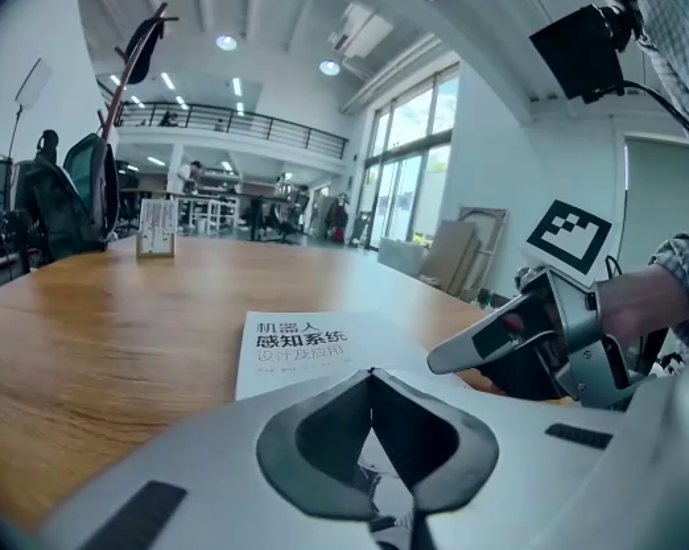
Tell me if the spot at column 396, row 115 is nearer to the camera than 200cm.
no
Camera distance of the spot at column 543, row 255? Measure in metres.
About 0.100m from the camera.
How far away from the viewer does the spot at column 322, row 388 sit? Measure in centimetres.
The spot at column 322, row 388 sits about 8.1cm away.
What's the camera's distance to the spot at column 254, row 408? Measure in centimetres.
I'd say 6.6cm.
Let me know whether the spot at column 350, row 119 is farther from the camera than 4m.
yes
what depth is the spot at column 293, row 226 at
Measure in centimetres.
314.5cm.
